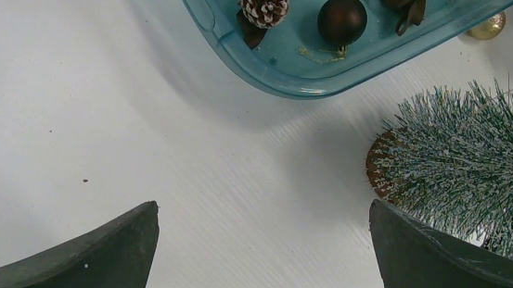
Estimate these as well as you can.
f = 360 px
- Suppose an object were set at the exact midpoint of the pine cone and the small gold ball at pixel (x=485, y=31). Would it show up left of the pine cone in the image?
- No
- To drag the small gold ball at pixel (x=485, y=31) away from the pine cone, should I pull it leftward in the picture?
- No
